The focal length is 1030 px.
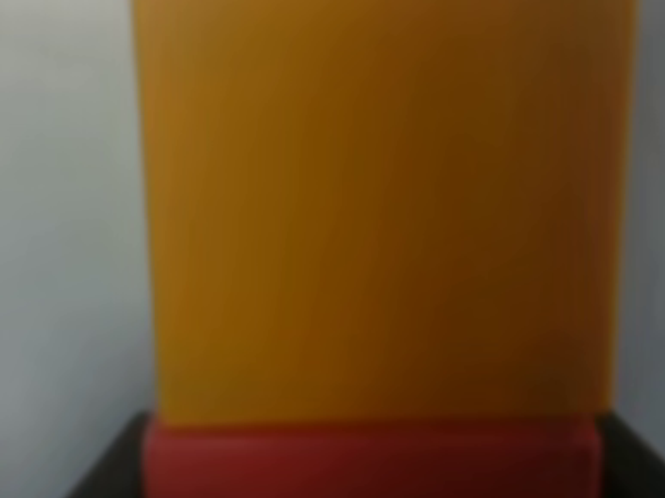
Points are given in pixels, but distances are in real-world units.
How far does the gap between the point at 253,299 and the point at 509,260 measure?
24 millimetres

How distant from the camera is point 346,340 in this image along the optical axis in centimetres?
9.8

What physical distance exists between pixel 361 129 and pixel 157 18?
20 millimetres

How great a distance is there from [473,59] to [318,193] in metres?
0.02

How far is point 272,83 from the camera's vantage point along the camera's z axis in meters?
0.09

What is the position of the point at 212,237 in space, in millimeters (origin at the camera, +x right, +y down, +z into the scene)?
(-11, -1, 94)

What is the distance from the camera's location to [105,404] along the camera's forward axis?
13.5 cm

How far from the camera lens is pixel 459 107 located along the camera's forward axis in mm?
91

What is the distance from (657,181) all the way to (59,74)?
0.249 feet

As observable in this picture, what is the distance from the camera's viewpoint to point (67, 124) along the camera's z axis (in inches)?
4.90

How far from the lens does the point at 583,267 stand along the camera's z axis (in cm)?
9.8

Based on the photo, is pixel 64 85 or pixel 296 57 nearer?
pixel 296 57

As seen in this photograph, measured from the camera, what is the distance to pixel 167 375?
9.9cm

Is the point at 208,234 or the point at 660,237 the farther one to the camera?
the point at 660,237

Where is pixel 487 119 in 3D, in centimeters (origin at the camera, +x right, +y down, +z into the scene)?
(1.4, -1.2, 9.2)

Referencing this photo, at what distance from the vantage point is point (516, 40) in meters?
0.09

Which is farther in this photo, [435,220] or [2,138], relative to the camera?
[2,138]

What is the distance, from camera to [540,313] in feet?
0.33

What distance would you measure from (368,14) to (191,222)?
2.5cm

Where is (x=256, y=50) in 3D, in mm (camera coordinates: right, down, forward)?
(-7, -17, 89)
